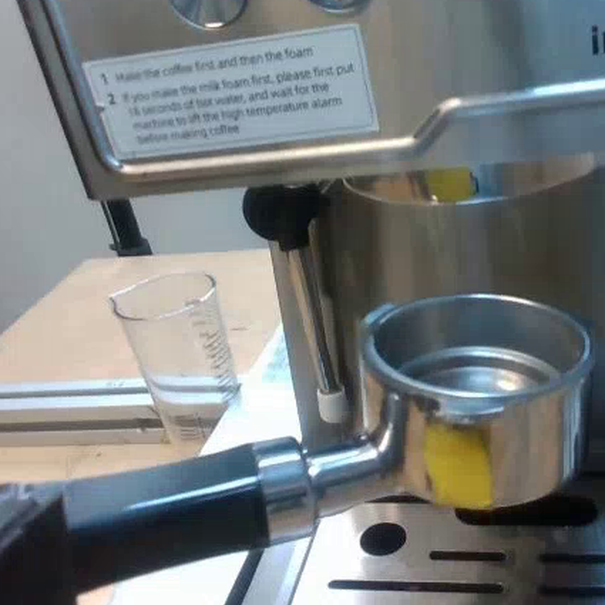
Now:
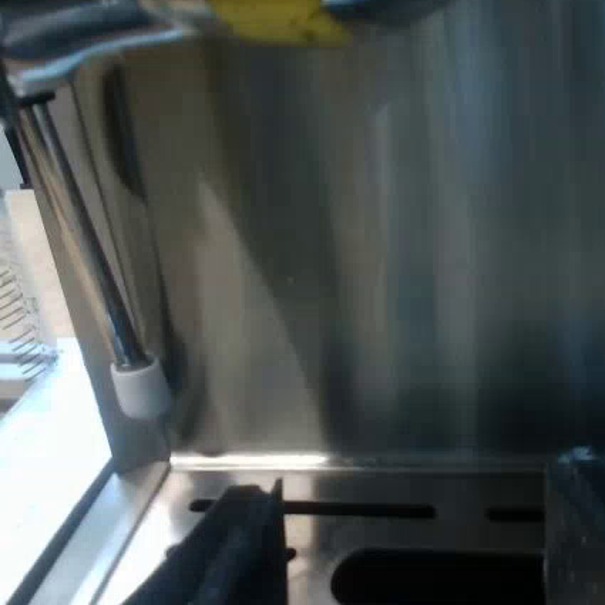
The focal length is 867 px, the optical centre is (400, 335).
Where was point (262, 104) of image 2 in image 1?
[422, 247]
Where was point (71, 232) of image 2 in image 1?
[306, 316]
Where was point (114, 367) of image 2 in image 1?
[319, 392]
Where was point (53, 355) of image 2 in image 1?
[237, 386]
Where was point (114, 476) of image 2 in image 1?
hidden
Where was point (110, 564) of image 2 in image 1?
hidden
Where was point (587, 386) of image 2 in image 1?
[602, 401]
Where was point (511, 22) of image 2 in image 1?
[561, 209]
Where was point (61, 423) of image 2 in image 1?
[259, 431]
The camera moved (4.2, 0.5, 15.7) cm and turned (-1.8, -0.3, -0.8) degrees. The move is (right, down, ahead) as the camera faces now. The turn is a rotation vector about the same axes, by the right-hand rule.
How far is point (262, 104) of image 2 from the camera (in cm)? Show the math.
Match in image 1: (422, 247)
Lens distortion: small
With the camera's turn undone = (422, 247) rotated by (1.8, 0.3, 0.8) degrees = (428, 220)
Disparity in x = 428 − 262 = 166 px
Pixels from centre = 428 − 400 = 28 px
Depth = (focal length × move right − pixels from centre × move ahead) / disparity = (867 × 4.2 − 28 × 15.7) / 166 = (3641.4 − 439.6) / 166 = 3201.8 / 166 = 19.3 cm
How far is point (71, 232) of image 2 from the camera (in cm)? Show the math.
Match in image 1: (306, 316)
Lens distortion: small
With the camera's turn undone = (306, 316) rotated by (1.8, 0.3, 0.8) degrees = (311, 287)
Disparity in x = 311 − 71 = 240 px
Pixels from centre = 311 − 400 = -89 px
Depth = (focal length × move right − pixels from centre × move ahead) / disparity = (867 × 4.2 − (-89) × 15.7) / 240 = (3641.4 − (-1397.3)) / 240 = 5038.7 / 240 = 21.0 cm
